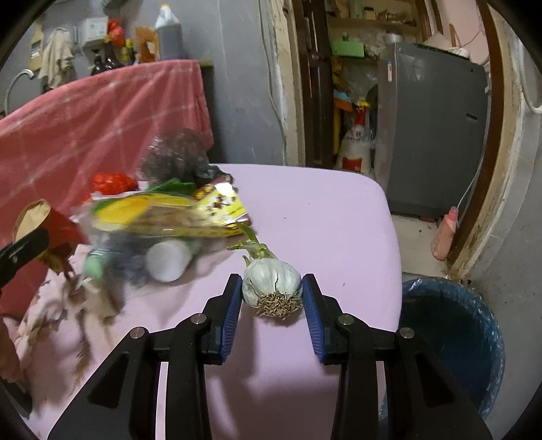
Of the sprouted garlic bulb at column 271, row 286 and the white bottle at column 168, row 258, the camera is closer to the sprouted garlic bulb.
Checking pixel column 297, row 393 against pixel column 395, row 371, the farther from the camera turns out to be pixel column 297, row 393.
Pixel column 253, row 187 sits 10.8 inches from the camera.
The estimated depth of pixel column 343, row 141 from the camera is 51.7 inches.
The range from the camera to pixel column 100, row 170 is 11.4 inches.
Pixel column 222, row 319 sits 3.1 inches from the camera.
